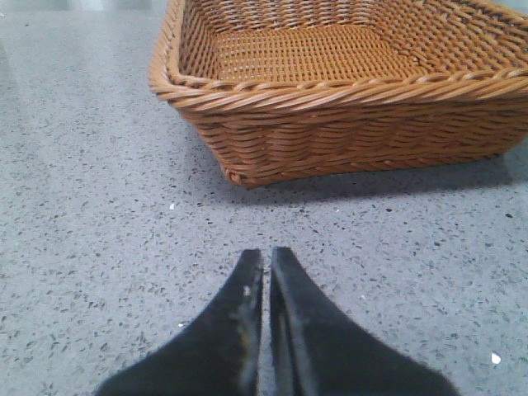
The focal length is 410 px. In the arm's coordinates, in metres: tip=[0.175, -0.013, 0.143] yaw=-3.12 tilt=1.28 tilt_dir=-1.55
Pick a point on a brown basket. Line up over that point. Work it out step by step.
Brown basket: at (346, 124)
Going straight down, the gripper lands at: (258, 367)
Offset right in the picture: about 0.037 m
Offset up in the picture: about 0.090 m
Picture right, in the arm's axes = (cos(yaw), sin(yaw)) = (cos(-3.12), sin(-3.12)) = (-1.000, -0.022)
Picture up, in the arm's axes = (-sin(yaw), cos(yaw)) = (0.022, -1.000)
Move = offset right * picture right + offset up * picture up = 0.037 * (-1.000, -0.022) + 0.090 * (0.022, -1.000) = (-0.035, -0.091) m
New position = tip + move = (0.175, -0.013) + (-0.035, -0.091) = (0.140, -0.104) m
Length of the move = sqrt((-0.035)^2 + (-0.091)^2) = 0.097 m
Already lined up (within 0.02 m)? 0.097 >= 0.02, so no
